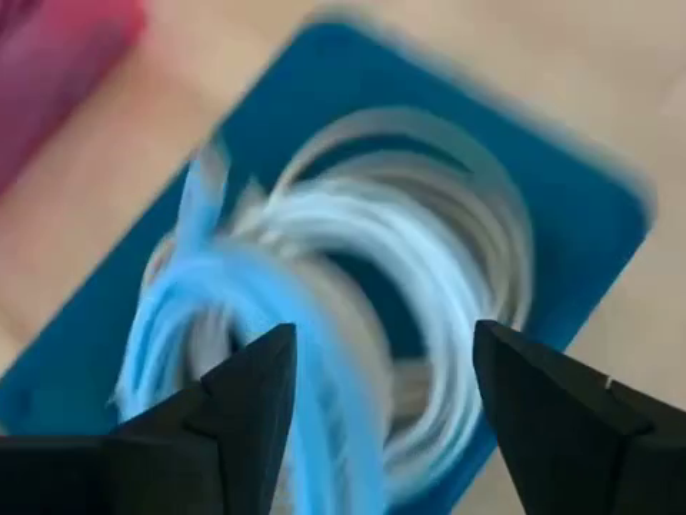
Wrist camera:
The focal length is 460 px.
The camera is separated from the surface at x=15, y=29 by 29.4 centimeters.
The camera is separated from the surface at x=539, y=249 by 22.8 centimeters.
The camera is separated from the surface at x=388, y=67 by 22.9 centimeters.
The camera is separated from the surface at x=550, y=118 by 27.7 centimeters.
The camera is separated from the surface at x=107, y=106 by 30.7 centimeters.
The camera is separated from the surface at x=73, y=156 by 30.0 centimeters.
